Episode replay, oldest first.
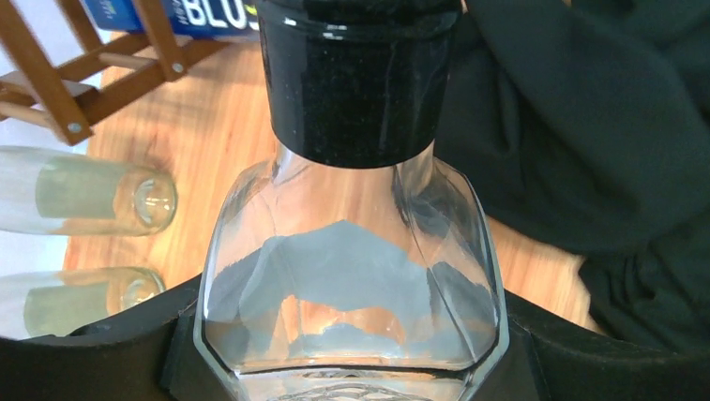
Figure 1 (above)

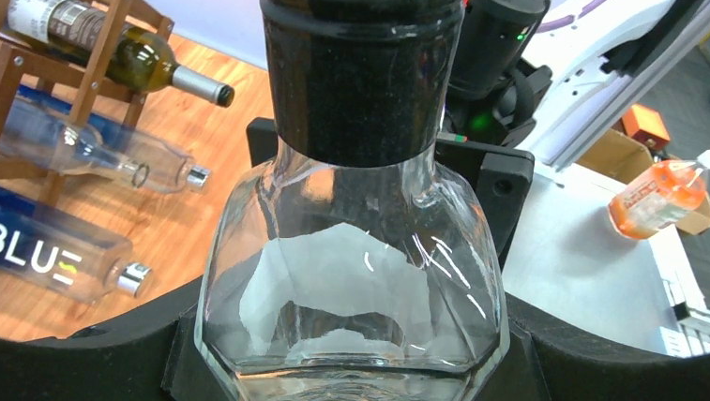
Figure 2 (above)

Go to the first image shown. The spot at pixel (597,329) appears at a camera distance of 0.278 m.
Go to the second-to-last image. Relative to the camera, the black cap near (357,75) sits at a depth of 0.063 m.
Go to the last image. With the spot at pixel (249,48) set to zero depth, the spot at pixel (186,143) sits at -0.235 m.
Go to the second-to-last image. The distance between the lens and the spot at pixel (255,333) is 0.078 m.
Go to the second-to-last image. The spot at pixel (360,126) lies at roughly 0.069 m from the camera.
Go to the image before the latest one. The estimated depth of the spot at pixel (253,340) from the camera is 0.077 m.
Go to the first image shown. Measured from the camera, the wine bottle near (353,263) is 0.077 m away.
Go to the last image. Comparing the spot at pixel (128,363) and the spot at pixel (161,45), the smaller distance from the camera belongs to the spot at pixel (128,363).
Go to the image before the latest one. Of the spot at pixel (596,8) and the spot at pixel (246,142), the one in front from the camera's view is the spot at pixel (596,8).
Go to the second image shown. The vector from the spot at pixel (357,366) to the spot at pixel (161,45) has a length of 0.529 m.
